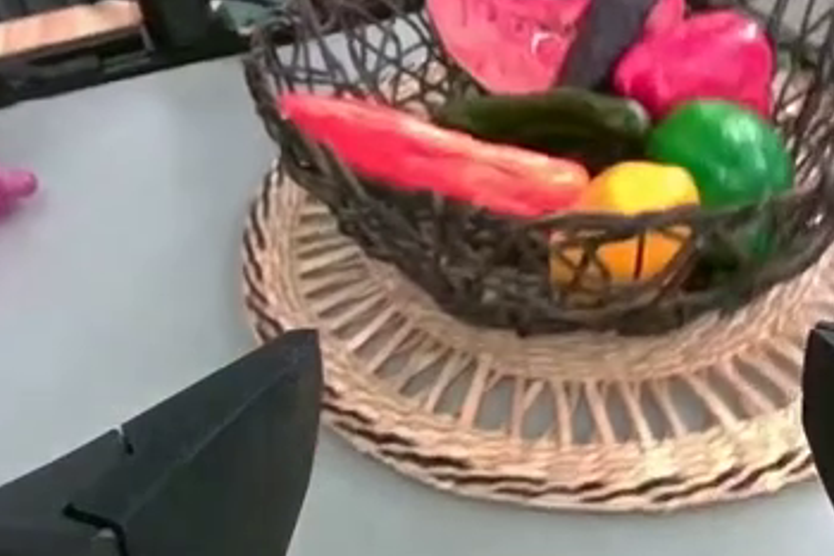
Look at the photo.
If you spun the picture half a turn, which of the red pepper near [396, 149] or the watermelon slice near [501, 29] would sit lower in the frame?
the watermelon slice

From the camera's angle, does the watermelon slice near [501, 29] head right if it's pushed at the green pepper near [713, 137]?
yes

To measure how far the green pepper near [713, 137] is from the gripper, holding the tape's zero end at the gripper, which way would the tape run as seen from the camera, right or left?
right

